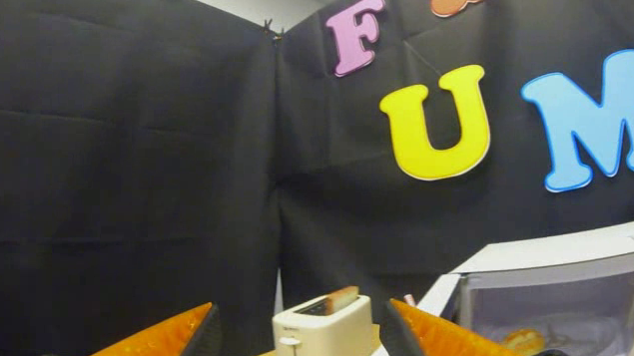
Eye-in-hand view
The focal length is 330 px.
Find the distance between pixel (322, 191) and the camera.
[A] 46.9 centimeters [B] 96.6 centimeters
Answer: [B] 96.6 centimeters
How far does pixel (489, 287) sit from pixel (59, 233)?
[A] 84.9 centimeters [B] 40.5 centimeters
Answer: [A] 84.9 centimeters
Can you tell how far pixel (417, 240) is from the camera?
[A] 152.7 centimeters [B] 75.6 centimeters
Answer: [B] 75.6 centimeters
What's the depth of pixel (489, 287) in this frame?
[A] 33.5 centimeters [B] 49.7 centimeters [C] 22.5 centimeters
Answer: [A] 33.5 centimeters
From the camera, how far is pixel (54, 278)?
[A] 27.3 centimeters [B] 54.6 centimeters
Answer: [B] 54.6 centimeters
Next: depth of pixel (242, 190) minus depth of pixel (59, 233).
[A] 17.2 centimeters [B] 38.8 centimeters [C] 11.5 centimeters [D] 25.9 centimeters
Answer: [B] 38.8 centimeters
